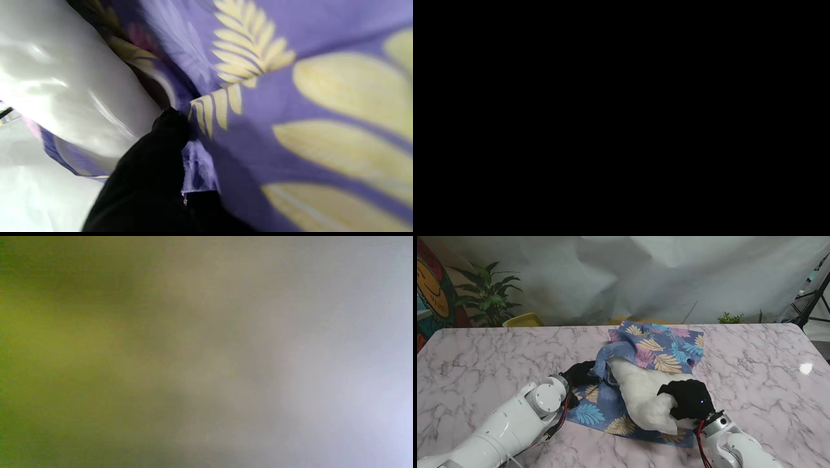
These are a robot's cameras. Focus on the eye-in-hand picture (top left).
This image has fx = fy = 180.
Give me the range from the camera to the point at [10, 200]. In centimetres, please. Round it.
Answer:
56 cm
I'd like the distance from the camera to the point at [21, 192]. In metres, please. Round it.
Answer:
0.57 m
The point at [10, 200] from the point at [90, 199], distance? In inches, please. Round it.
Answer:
11 in
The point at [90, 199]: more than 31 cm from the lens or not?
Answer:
yep
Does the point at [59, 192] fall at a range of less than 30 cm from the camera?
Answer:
nope
